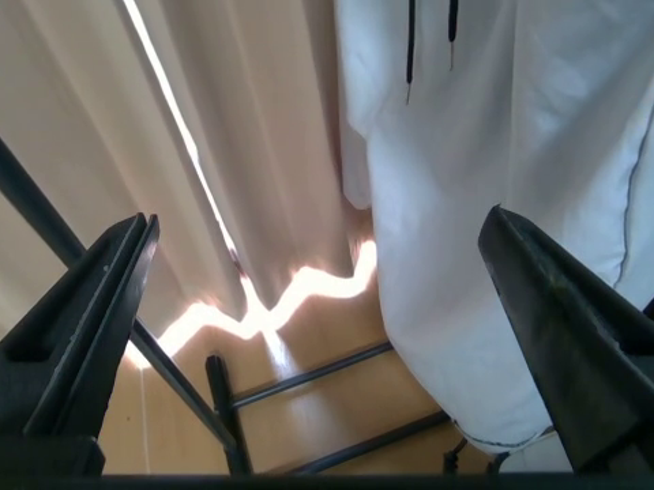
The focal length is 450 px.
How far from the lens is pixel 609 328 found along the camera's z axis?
11.0 cm

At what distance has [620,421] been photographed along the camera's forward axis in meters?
0.099

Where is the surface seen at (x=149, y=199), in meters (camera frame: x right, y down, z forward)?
(-0.295, -0.075, 0.701)

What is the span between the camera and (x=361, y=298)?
3.099ft

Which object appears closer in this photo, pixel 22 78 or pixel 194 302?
pixel 22 78

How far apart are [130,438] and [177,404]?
106 millimetres

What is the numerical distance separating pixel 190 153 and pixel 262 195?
15.5cm

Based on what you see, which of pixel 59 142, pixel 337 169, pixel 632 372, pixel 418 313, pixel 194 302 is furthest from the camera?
pixel 194 302

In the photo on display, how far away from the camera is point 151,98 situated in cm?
56.7

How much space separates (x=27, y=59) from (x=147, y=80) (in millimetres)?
137

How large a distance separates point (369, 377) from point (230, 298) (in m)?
0.317

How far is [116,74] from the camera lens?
0.536 meters

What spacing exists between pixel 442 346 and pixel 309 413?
0.467 metres

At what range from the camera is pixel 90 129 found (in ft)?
1.905

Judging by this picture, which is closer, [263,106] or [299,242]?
[263,106]

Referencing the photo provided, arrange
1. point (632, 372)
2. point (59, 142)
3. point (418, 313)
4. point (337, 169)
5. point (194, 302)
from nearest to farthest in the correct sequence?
point (632, 372) → point (418, 313) → point (59, 142) → point (337, 169) → point (194, 302)

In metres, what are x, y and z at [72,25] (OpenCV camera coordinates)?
(-0.298, -0.258, 0.484)

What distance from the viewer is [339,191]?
0.773 meters

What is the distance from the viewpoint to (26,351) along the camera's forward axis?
0.092 meters

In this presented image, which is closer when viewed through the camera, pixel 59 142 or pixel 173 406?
pixel 59 142

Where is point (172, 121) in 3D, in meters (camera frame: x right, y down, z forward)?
(-0.220, -0.174, 0.602)

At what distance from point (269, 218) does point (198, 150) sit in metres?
0.206

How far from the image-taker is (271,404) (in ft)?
2.682
